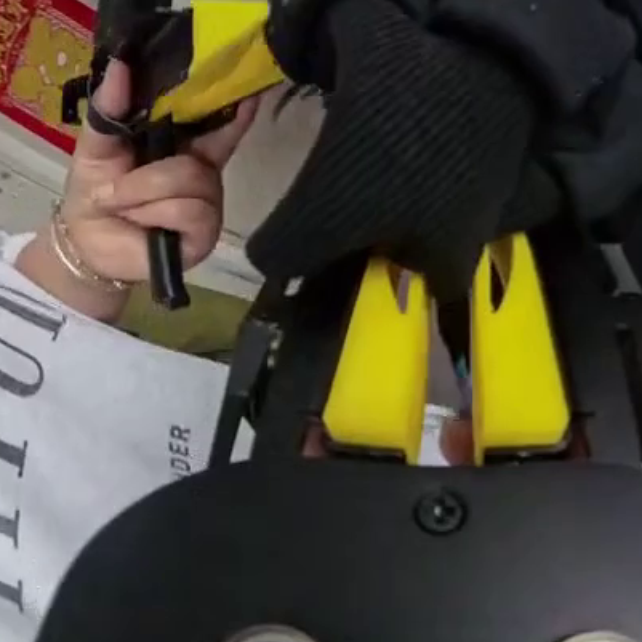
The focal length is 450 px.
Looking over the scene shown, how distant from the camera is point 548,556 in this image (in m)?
0.047

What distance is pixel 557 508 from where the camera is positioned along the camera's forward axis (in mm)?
50

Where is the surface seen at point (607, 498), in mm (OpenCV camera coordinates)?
(33, 25, 48)

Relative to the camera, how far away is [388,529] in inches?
2.12

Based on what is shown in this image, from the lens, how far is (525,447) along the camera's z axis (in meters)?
0.063

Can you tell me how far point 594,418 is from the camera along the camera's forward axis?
60mm

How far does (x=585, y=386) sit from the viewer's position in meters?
0.063

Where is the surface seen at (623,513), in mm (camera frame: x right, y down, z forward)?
(34, 27, 47)

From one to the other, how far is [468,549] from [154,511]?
40 millimetres

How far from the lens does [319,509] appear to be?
5.7 centimetres

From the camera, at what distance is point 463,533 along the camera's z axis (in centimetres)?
5.1

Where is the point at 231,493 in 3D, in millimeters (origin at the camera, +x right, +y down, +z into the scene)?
(-12, 23, 60)

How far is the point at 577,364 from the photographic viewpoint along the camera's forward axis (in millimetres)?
65
